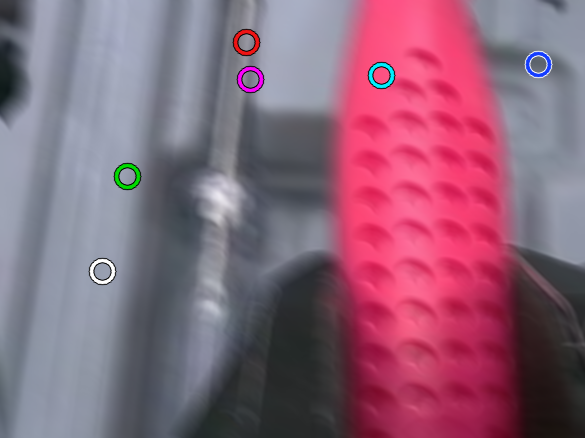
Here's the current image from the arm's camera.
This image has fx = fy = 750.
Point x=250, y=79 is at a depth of 0.115 metres.
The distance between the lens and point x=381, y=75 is 0.097 metres.
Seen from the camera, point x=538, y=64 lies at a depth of 0.130 metres.
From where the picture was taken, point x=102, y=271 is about 0.101 metres away.
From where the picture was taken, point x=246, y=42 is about 0.118 metres away.
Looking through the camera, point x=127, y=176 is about 0.105 metres away.
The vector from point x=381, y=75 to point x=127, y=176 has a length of 0.037 metres.
